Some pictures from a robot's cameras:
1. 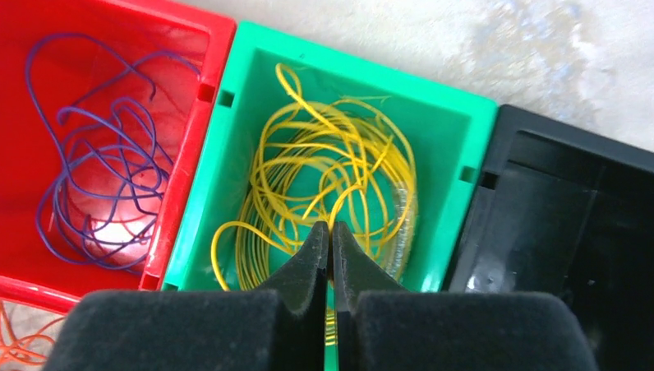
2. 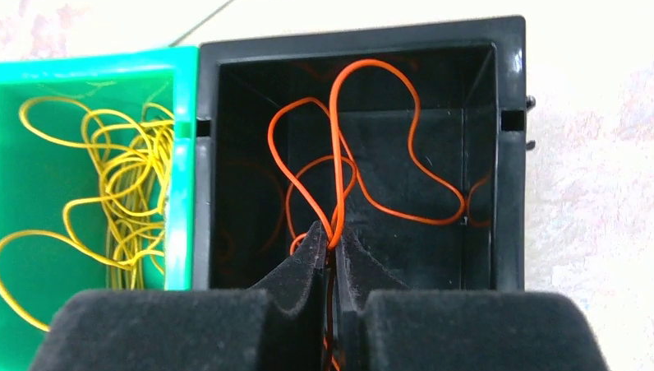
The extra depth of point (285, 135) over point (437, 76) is 6.3 cm.
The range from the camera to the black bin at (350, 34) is 12.9 cm.
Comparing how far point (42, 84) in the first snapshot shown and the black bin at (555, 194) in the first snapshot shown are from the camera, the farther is the black bin at (555, 194) in the first snapshot shown.
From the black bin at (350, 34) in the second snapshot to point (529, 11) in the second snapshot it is 12.1 cm.
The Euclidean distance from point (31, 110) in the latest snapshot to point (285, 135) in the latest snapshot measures 12.6 cm.
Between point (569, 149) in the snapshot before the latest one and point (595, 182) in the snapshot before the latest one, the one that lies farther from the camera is point (595, 182) in the snapshot before the latest one.
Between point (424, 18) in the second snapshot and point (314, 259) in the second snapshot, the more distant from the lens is point (424, 18) in the second snapshot.
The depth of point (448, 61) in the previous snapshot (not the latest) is 23.4 cm.
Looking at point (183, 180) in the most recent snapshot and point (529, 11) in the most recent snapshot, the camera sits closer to point (183, 180) in the most recent snapshot.
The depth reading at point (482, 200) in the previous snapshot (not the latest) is 15.5 cm.
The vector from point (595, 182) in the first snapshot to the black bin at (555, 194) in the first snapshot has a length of 2.6 cm.
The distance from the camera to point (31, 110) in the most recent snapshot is 17.8 cm.
